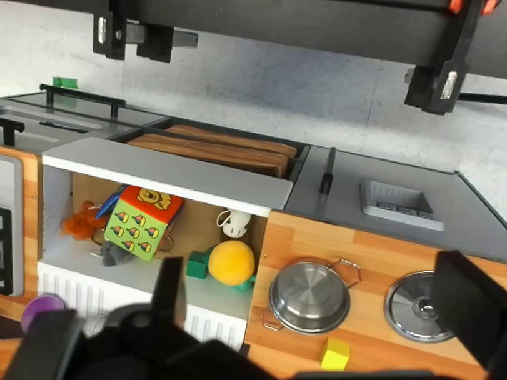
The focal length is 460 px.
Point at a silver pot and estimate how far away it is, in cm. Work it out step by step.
Pixel: (309, 297)
Opposite edges: (309, 263), (314, 334)
Size in the image = √((314 - 309)² + (334 - 263)²) = 71 px
Actual size ≈ 9.4 cm
Depth = focal length × actual size / size in the image = 460 × 9.4 / 71 = 60.9 cm
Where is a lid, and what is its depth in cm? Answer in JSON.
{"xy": [411, 307], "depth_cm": 56.9}
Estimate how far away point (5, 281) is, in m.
0.723
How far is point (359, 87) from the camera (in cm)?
105.6
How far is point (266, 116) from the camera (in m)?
1.137
